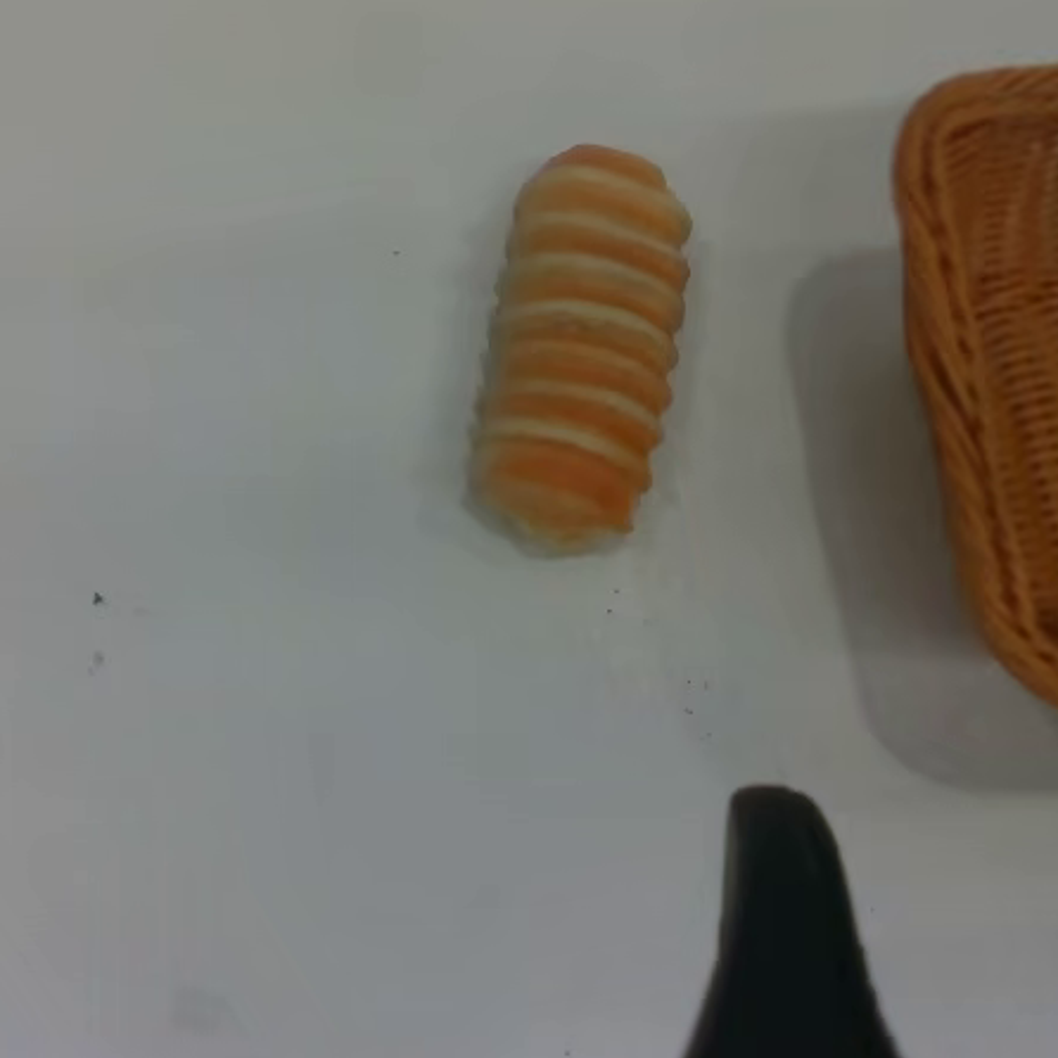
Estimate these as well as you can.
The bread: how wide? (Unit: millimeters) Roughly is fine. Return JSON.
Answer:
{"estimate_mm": 65}
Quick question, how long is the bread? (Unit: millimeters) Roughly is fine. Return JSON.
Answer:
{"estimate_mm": 147}
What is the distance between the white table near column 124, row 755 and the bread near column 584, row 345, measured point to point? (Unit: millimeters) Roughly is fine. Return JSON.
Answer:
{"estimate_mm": 196}
